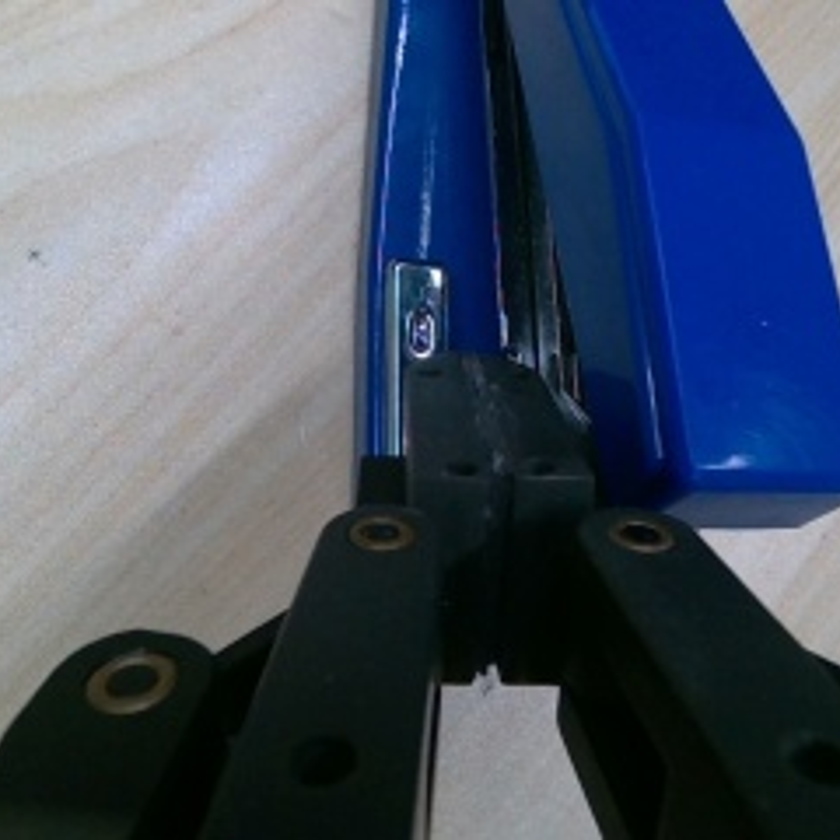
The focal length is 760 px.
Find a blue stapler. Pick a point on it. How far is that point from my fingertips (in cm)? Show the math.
Where the fingertips would meet: at (484, 433), depth ≈ 11.2 cm
Blue stapler: at (642, 201), depth ≈ 8.6 cm
Ahead = object depth - fingertip depth = 8.6 - 11.2 = -2.6 cm
Right of the fingertips ≈ 1.6 cm
Down from the fingertips ≈ -2.7 cm
Distance = √(ahead² + right² + down²) = √((-2.6)² + 1.6² + (-2.7)²) = 4.1 cm
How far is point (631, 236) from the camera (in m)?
0.086
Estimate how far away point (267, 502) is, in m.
0.122
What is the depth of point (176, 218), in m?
0.128
